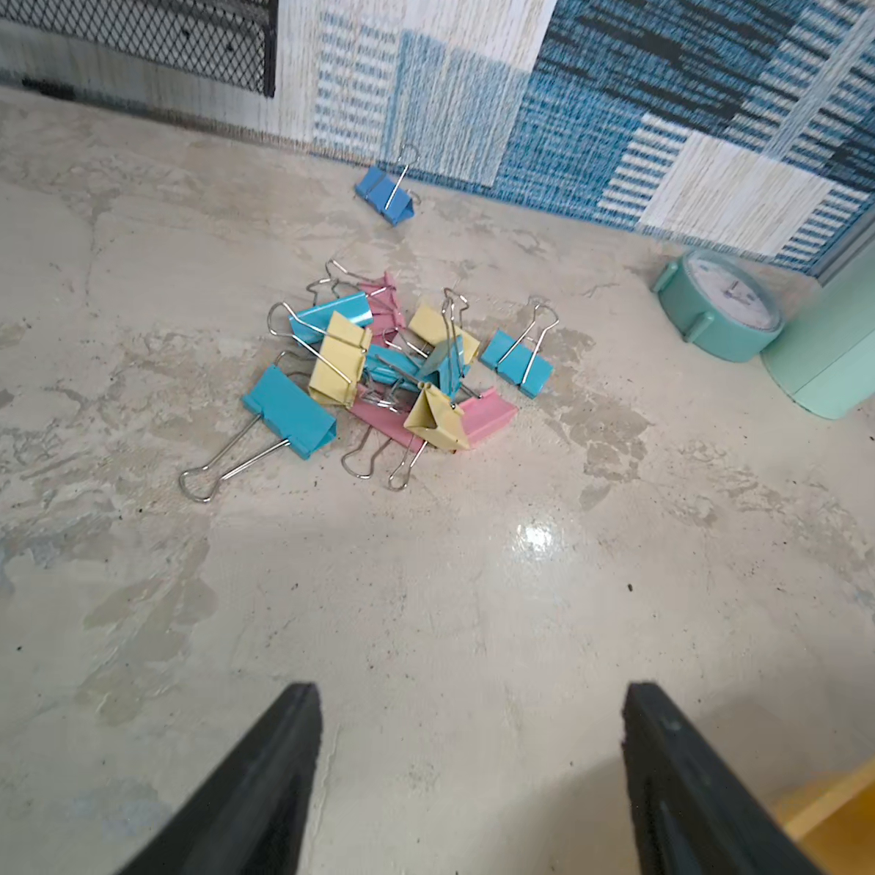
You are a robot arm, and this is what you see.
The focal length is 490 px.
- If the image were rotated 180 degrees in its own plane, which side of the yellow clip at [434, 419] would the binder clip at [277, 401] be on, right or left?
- right
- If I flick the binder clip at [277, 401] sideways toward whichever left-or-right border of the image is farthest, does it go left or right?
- right
